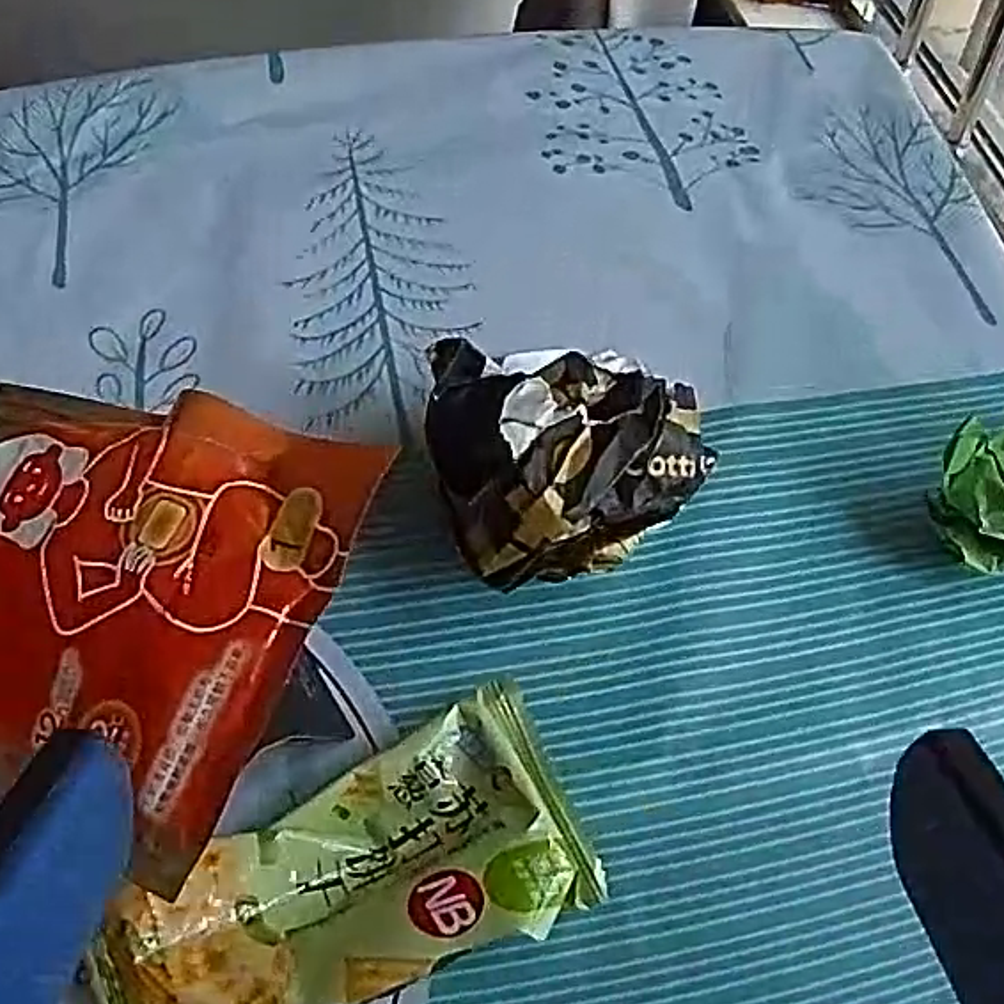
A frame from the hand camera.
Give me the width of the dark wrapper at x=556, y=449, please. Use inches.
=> It measures about 2.7in.
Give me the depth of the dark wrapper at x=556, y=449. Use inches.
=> Its depth is about 10.3in.
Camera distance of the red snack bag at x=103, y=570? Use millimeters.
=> About 254mm.
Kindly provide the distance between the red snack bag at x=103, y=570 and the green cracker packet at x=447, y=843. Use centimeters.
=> I get 10.6cm.
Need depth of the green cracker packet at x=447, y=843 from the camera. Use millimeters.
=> Looks like 248mm.
